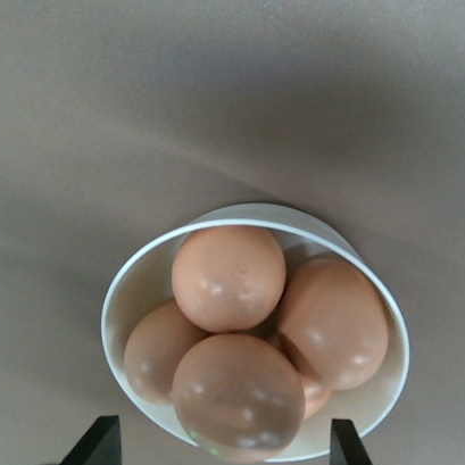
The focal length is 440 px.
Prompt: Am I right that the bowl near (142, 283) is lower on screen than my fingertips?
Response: no

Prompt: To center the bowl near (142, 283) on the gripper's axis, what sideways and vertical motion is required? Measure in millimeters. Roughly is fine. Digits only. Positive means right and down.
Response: [-37, -53]

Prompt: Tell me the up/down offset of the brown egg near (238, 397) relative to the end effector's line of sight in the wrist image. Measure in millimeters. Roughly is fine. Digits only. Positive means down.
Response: -23

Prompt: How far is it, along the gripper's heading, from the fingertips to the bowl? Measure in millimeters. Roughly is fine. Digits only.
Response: 27

